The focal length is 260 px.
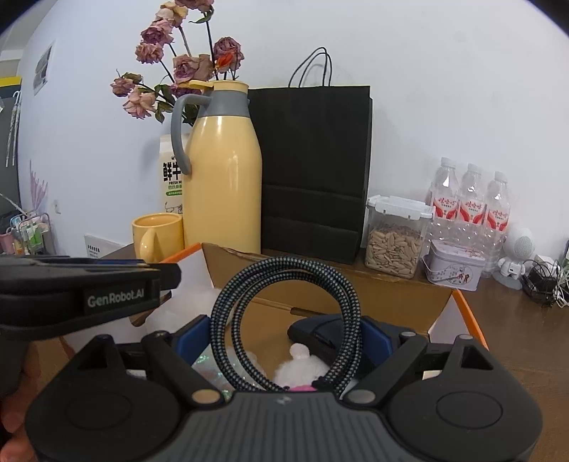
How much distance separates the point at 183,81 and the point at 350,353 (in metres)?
0.50

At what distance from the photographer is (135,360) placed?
0.255ft

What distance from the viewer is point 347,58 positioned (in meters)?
0.45

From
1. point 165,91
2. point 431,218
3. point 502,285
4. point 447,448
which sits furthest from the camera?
point 165,91

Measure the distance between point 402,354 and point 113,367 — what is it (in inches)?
3.53

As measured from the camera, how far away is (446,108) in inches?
16.30

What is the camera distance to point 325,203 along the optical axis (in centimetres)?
47.2

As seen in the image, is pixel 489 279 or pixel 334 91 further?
pixel 489 279

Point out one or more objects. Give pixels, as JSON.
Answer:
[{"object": "black-and-white braided cable", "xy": [284, 320]}]

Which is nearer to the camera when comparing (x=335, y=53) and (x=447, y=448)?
(x=447, y=448)

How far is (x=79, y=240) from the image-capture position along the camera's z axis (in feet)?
3.59

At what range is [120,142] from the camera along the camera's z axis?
763 millimetres

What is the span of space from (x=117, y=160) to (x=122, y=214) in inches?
8.22

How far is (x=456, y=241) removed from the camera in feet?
1.49

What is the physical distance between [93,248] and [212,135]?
106.0 cm

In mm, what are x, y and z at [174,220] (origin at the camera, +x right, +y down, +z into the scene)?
(-209, -68, 468)

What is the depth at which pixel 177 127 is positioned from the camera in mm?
326

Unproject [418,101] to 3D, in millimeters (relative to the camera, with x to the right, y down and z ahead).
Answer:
(277, -324, 433)
